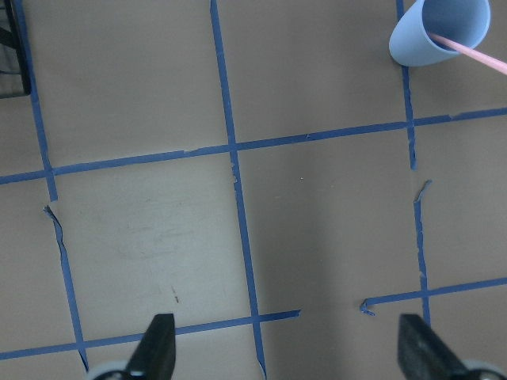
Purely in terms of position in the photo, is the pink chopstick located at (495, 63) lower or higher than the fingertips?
higher

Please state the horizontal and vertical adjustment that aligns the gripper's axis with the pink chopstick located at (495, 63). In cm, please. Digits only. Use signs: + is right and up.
+23, +16

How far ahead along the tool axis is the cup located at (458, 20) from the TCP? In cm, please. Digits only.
30

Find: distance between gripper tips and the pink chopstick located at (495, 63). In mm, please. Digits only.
359

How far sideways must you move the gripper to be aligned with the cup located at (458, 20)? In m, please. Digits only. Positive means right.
+0.22

